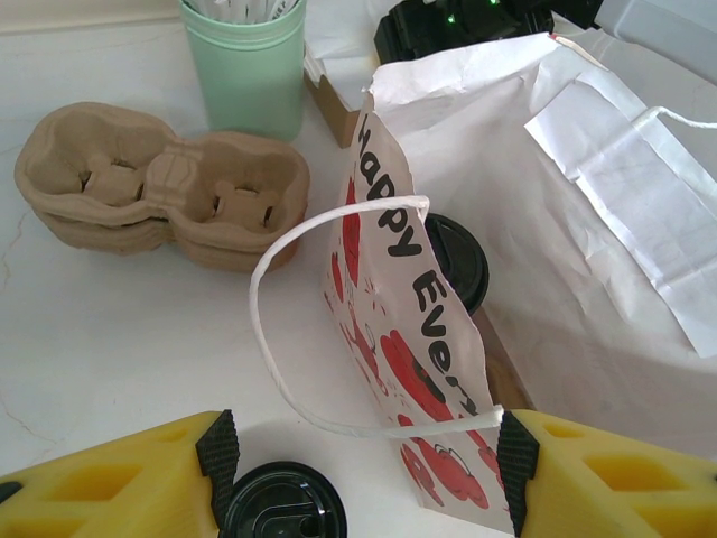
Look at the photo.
* **3D dist the black lid seen at (458, 260) to the surface at (121, 73) (millimetres):** 441
* **proximity winner the surface at (612, 494) vs the black lid seen at (458, 260):** surface at (612, 494)
* **far object the surface at (134, 38) vs the surface at (546, 169):** surface at (134, 38)
* **measured depth of the surface at (509, 105) (millimetres):** 251
